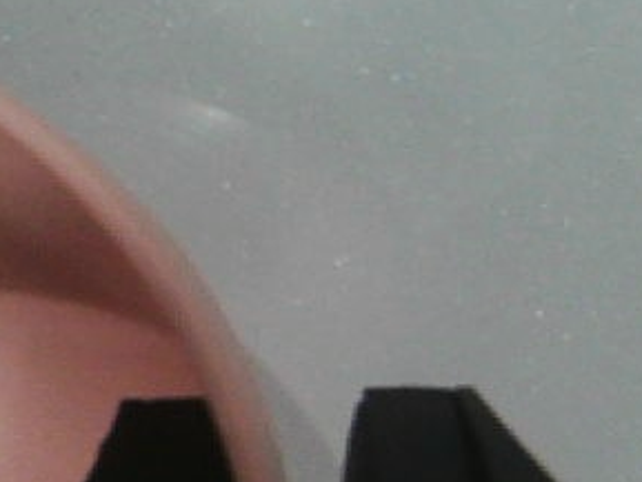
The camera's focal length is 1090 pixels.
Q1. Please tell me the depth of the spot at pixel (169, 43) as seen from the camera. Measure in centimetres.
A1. Depth: 17.0 centimetres.

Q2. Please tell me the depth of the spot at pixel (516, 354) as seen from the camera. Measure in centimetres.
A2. Depth: 16.3 centimetres.

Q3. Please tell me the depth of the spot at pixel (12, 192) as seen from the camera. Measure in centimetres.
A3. Depth: 14.6 centimetres.

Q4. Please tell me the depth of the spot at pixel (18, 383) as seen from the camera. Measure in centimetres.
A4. Depth: 16.0 centimetres.

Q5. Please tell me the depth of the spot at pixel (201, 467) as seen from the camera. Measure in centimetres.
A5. Depth: 9.9 centimetres.

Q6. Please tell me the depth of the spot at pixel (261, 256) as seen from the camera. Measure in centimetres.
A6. Depth: 16.8 centimetres.

